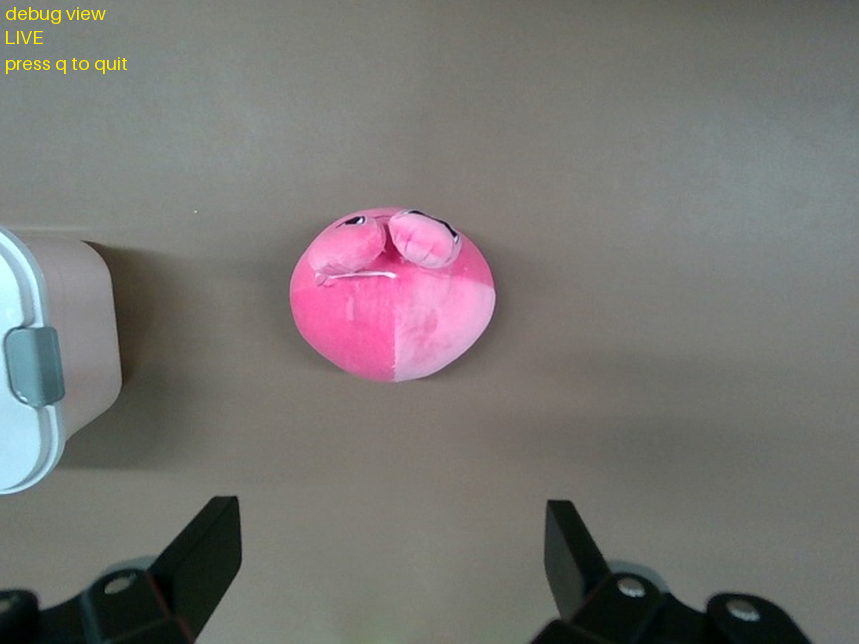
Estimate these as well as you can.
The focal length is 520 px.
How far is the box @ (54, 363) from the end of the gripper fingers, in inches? 15.3 inches.
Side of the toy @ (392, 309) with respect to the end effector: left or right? Left.
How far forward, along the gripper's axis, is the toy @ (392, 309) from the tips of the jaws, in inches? 9.8 inches.
